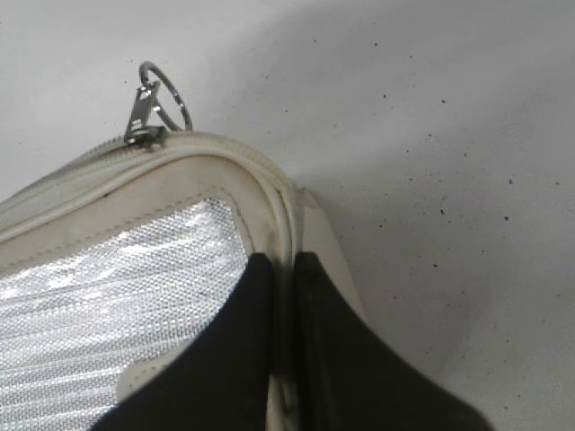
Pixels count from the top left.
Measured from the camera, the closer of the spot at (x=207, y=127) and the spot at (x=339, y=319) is the spot at (x=339, y=319).
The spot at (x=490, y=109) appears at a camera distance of 22.3 centimetres.
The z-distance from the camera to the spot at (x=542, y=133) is 21.6 centimetres.
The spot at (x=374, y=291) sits 23.6 centimetres from the camera.
